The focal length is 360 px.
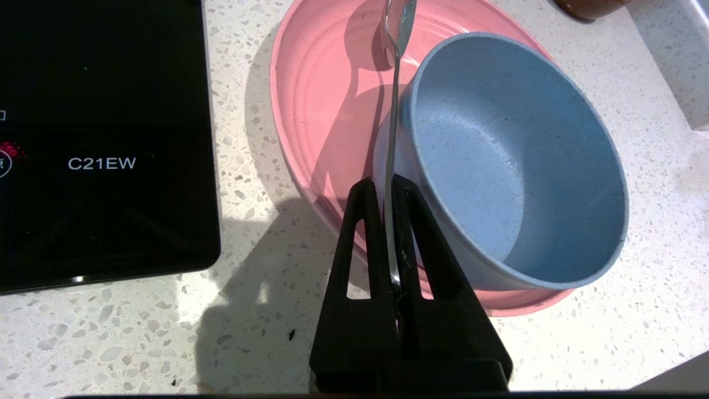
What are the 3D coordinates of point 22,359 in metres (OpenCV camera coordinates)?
(-0.103, 0.047, 0.111)

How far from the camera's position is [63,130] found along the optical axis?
0.443 feet

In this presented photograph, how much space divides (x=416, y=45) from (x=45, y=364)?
9.12 inches

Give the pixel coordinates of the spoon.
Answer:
[394,111]

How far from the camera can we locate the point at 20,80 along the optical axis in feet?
0.446

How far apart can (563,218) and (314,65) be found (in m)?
0.154

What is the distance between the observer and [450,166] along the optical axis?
7.83 inches

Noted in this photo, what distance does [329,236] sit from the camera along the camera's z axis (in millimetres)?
161

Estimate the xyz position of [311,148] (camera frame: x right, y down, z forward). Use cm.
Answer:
(-2.1, -2.7, 17.2)

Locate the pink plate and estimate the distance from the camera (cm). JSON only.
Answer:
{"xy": [322, 100], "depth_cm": 18.4}

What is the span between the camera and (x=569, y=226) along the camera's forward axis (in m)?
0.184

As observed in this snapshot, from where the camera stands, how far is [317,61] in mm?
189

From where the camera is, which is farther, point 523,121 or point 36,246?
point 523,121

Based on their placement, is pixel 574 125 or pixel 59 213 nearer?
pixel 59 213

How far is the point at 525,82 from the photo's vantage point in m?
0.194

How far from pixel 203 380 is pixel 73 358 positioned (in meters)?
0.041

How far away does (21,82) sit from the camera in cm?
13.6
